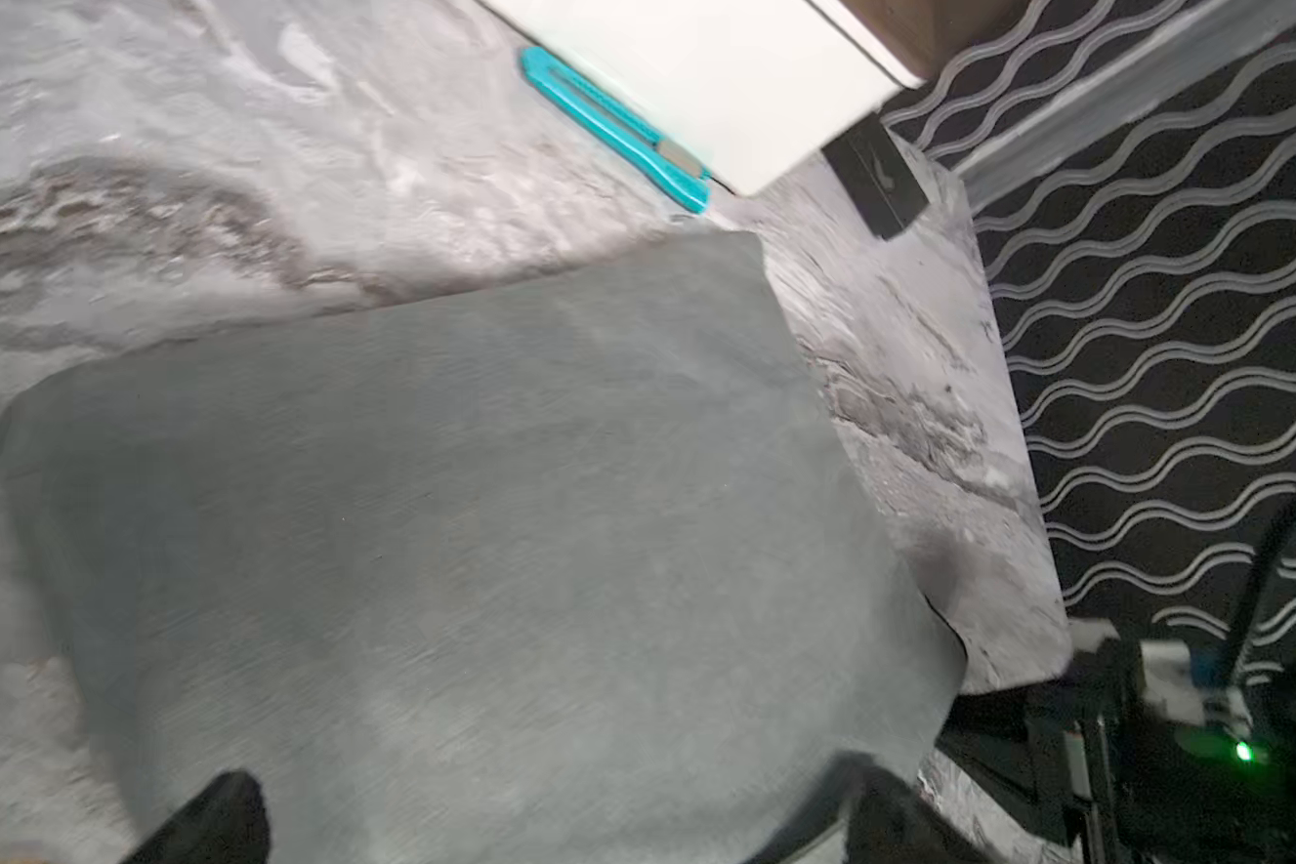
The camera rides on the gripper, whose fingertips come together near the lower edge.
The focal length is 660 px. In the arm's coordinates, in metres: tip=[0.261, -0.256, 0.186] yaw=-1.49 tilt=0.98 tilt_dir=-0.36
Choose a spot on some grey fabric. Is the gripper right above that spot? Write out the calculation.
Grey fabric: pixel (472, 559)
Where the gripper would land: (300, 776)
Error right in the image: about 0.044 m
Error up in the image: about 0.070 m
Image right, in the arm's axes = (cos(yaw), sin(yaw)) = (cos(-1.49), sin(-1.49)) = (0.081, -0.997)
Image up, in the arm's axes = (-sin(yaw), cos(yaw)) = (0.997, 0.081)
Move = error right * image right + error up * image up = 0.044 * (0.081, -0.997) + 0.070 * (0.997, 0.081) = (0.073, -0.038) m
New position = tip + move = (0.261, -0.256) + (0.073, -0.038) = (0.334, -0.294) m
Length of the move = sqrt(0.073^2 + (-0.038)^2) = 0.082 m
Lined up (within 0.02 m)? 0.082 >= 0.02, so no
